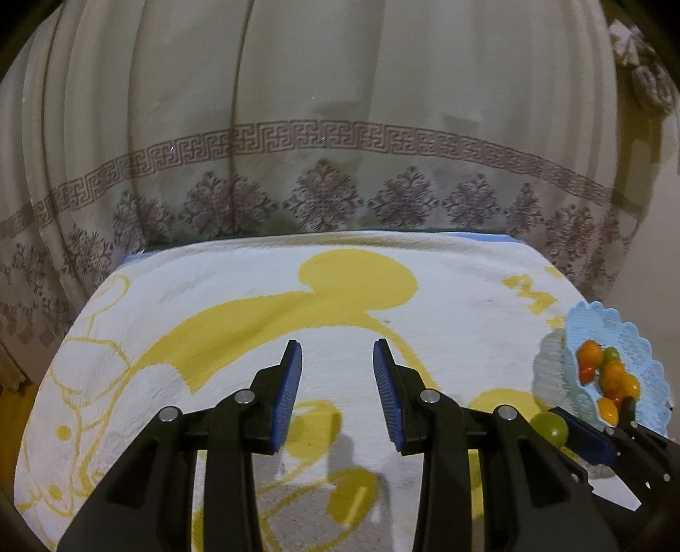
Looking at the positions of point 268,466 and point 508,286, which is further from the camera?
point 508,286

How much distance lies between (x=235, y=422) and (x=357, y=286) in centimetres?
26.5

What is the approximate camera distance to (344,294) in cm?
30.8

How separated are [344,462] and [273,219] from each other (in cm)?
38.9

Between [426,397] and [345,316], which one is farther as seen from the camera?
[345,316]

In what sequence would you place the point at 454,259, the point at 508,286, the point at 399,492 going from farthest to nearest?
the point at 454,259 → the point at 508,286 → the point at 399,492

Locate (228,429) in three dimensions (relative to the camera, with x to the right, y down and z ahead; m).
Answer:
(-0.031, 0.043, 0.062)

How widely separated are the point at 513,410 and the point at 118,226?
574 millimetres

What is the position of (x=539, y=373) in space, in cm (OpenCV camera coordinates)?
(21.6, 10.0, 20.5)

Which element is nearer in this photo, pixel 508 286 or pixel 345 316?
pixel 345 316

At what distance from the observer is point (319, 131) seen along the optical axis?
36.8 centimetres

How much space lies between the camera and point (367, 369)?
0.23 meters

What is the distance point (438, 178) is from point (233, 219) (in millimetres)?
384

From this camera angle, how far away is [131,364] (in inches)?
7.70

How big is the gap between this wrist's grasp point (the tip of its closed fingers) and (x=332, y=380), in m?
0.10

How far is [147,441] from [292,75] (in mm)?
431

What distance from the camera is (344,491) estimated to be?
0.460 feet

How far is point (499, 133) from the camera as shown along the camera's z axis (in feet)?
1.24

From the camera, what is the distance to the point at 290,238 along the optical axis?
39.4 cm

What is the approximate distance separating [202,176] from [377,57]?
0.35m

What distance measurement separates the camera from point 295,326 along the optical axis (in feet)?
0.86

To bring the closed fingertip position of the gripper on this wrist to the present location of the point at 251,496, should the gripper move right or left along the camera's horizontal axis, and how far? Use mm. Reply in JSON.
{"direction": "left", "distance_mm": 21}

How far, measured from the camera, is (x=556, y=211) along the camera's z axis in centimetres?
41.6

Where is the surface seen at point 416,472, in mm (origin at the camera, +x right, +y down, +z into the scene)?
(59, 144, 151)

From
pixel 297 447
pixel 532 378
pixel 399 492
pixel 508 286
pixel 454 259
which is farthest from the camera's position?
pixel 454 259

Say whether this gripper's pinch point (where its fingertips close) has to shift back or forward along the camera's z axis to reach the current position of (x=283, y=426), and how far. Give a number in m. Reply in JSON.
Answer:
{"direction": "back", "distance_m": 0.054}

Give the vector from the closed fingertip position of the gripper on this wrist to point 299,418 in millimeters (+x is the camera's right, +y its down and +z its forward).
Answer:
(-30, 76, 58)
